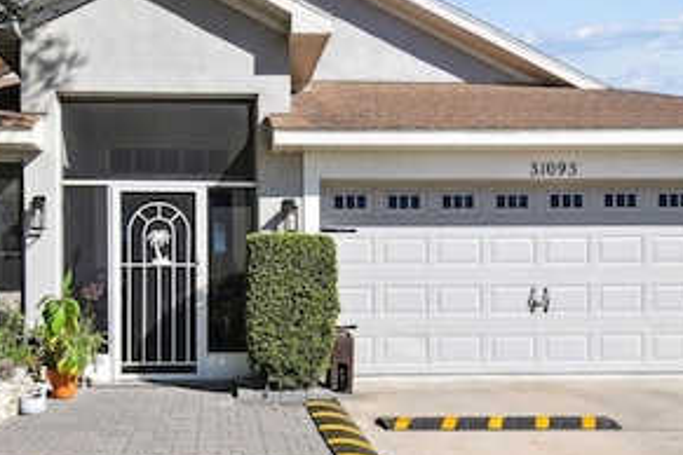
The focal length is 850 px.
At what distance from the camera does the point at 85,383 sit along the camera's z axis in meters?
10.3

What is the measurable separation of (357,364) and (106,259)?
3.58 meters

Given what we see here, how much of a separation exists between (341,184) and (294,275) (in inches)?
79.0

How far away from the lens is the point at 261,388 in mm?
9701

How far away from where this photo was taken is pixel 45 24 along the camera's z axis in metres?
10.3

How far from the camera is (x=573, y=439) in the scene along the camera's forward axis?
797cm

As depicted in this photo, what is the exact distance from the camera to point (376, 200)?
37.3ft

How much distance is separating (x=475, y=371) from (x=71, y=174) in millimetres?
5915

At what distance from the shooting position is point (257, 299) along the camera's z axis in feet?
31.5

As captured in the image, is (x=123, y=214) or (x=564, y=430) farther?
(x=123, y=214)

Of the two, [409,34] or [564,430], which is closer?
[564,430]

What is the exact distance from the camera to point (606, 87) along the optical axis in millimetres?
14744

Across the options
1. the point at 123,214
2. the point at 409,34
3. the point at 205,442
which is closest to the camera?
the point at 205,442

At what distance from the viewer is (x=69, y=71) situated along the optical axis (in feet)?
34.0

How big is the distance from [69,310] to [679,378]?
7938mm

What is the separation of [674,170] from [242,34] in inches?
232

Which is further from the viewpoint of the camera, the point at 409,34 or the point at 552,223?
the point at 409,34

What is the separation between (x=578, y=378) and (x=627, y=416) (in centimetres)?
241

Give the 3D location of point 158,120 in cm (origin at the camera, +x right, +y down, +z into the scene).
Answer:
(-242, -140, 1110)

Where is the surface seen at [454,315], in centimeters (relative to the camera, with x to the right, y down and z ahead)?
(147, 119, 1149)

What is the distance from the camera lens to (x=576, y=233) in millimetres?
11748

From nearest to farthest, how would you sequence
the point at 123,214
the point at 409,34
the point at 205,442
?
the point at 205,442, the point at 123,214, the point at 409,34

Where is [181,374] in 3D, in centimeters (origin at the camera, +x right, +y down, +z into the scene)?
(-207, 190, 1074)
